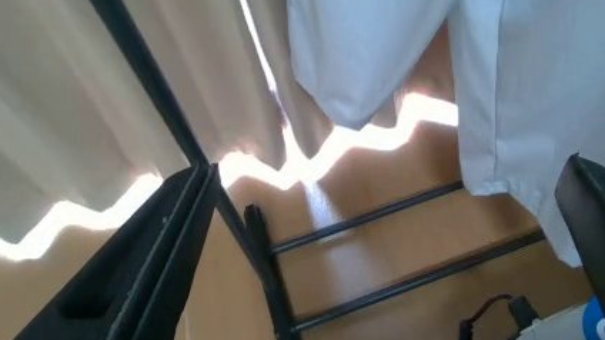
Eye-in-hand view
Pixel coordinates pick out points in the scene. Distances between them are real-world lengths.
From the point at [100, 53] to the point at [206, 100] it is 21.7 cm.
The actual distance between the point at [306, 337] and the point at [308, 292] is close to 8.6 cm.
The difference in camera distance, the point at [447, 100] minus the point at [306, 337], is 20.0 cm.
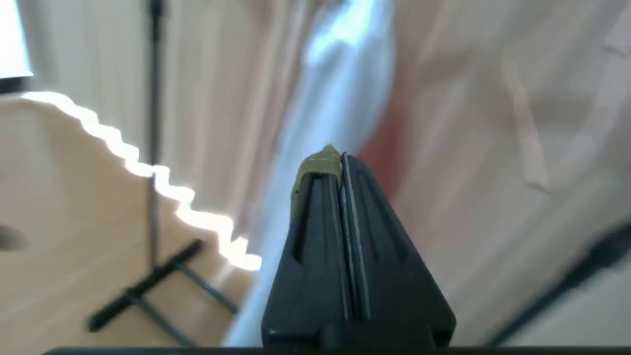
From the point at [82, 252] to the point at [449, 239] it is 104.5 cm.
The actual distance between the point at [586, 98] and the point at [562, 109] is close to 3.7 cm.
The difference in camera distance, the point at [82, 252] minus the point at [562, 109], is 35.8 cm.
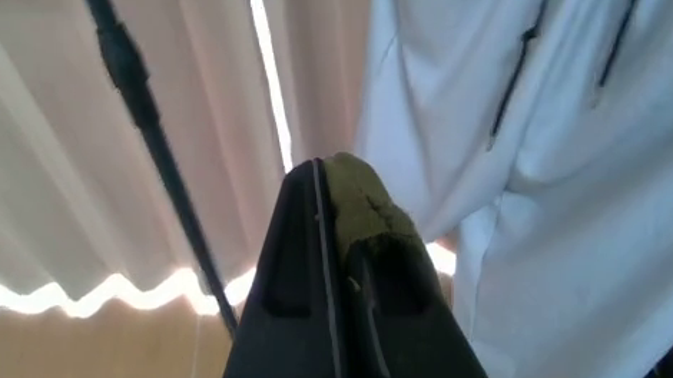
From the point at [630, 196] to the point at [178, 26] it is 64.4 cm.
The actual distance between the point at [546, 76] and the point at [278, 17] is close to 41.4 cm.
The difference in camera distance, the point at [92, 166] minus the point at [546, 76], is 46.4 cm.
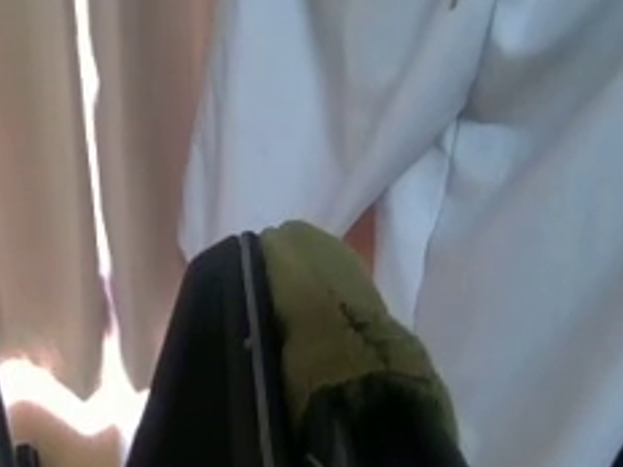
From the point at [554, 97] to the point at [592, 229] it is 8.6 cm.
The actual distance between the point at [425, 111] and the point at [73, 170] is close to 44.9 cm.
